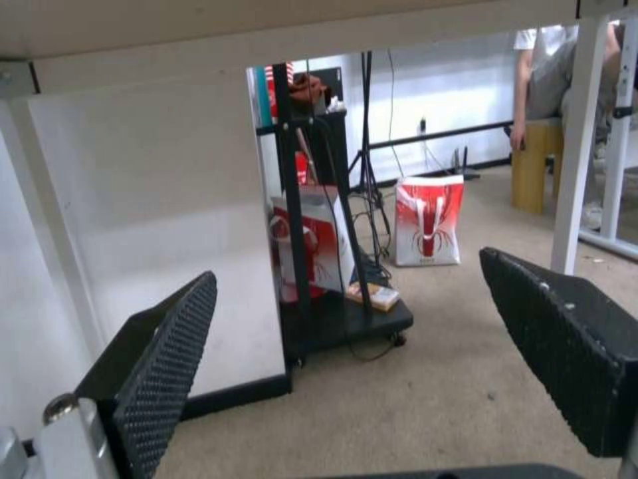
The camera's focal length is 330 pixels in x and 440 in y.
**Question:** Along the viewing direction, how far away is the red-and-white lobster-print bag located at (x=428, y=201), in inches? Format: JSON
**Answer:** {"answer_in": 56.2}

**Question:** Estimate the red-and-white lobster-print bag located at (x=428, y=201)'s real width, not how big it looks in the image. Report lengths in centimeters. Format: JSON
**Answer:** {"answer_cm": 26.6}

